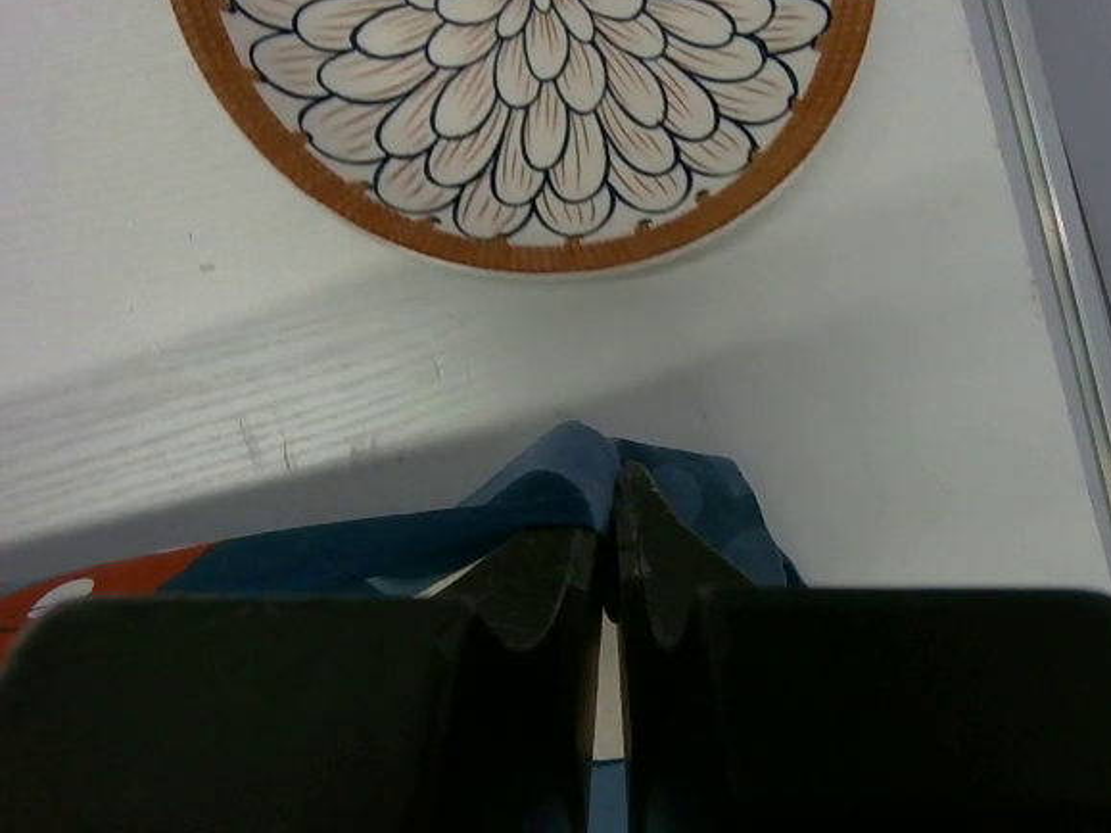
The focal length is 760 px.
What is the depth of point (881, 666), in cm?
3.3
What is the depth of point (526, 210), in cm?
23.0
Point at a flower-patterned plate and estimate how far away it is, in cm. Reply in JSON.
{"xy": [540, 93], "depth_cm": 24.1}
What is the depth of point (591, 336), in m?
0.248
